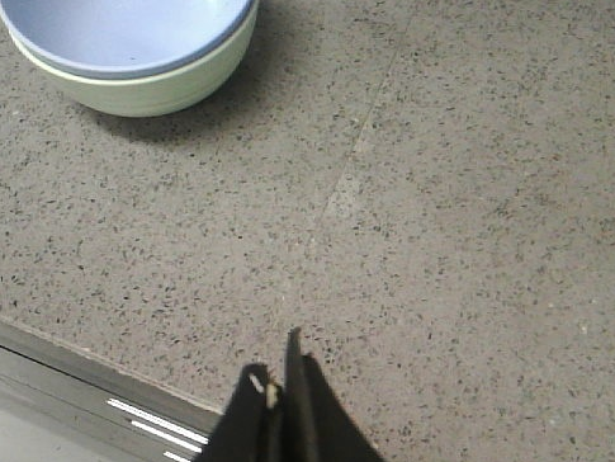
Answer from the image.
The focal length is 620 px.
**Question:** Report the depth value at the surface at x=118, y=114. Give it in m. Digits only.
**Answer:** 0.322

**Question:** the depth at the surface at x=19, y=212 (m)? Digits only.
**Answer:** 0.321

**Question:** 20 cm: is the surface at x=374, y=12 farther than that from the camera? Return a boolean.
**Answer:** True

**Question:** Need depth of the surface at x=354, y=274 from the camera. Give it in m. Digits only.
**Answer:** 0.305

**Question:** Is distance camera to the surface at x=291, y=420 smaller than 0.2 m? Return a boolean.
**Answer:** True

